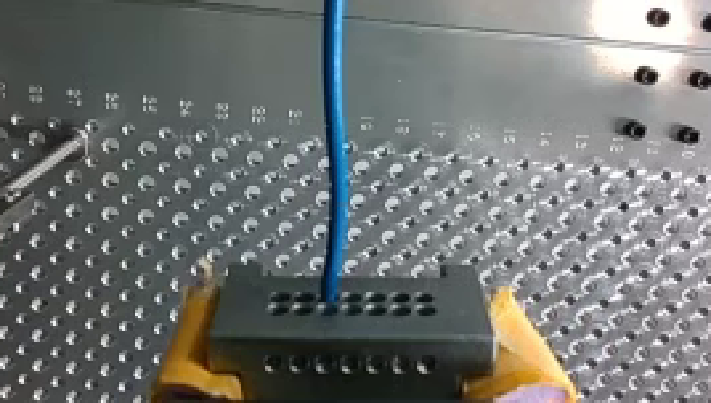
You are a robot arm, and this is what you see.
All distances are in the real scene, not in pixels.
The distance from the spot at 709,330 to the spot at 542,35 is 20.7 cm.
In this image, the depth of the spot at 542,35 is roughly 43.1 cm.
The direct distance between the spot at 622,229 and the spot at 141,253 works out to 27.7 cm.
In camera coordinates, the spot at 584,303 has a depth of 47.6 cm.
The spot at 709,330 appears at a camera distance of 48.4 cm.
The Euclidean distance from the spot at 579,178 to the spot at 584,303 measures 7.7 cm.
The image puts the spot at 141,253 at a depth of 46.1 cm.
